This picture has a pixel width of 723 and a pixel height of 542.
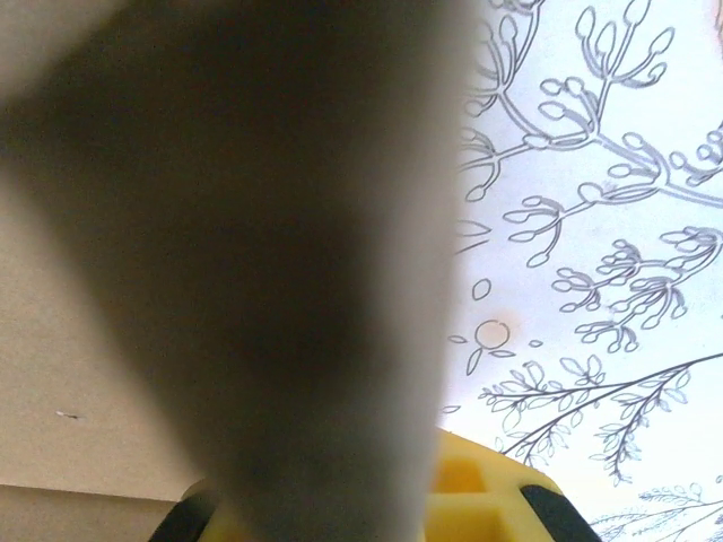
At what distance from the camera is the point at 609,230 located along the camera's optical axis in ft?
0.345

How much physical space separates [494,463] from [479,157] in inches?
2.65

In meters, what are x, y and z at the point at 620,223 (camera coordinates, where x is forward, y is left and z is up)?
(0.104, -0.061, 0.011)

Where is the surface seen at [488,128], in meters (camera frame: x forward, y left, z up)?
(0.101, -0.029, 0.033)

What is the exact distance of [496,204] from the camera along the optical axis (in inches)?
4.24

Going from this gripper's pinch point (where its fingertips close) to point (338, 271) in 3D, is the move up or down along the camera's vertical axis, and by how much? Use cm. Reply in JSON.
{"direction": "up", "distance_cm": 3.5}

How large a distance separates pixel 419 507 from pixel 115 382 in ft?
0.372

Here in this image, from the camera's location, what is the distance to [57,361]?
0.136 metres

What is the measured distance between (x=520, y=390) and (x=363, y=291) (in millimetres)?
54

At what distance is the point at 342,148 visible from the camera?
0.103 metres

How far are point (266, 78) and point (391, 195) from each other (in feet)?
0.128

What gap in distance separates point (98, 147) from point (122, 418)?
0.085 metres

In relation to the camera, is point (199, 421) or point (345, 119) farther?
point (199, 421)

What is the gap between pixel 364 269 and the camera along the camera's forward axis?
0.113m

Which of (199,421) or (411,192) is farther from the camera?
(199,421)

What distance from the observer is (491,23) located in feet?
0.307

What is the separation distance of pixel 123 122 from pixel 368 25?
6.4 cm

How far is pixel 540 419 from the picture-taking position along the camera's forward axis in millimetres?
128

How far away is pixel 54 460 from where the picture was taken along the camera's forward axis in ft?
0.492

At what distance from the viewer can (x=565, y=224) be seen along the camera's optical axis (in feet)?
0.350

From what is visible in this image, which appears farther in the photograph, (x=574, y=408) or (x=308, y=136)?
(x=574, y=408)

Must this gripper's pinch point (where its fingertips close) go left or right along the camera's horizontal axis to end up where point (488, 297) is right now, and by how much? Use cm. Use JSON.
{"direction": "right", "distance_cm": 3.2}

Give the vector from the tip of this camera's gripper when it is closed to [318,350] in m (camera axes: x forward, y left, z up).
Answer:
(0.028, 0.014, 0.014)

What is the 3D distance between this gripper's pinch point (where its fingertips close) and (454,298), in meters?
0.044

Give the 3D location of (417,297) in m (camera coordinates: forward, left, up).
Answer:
(0.116, -0.014, -0.007)
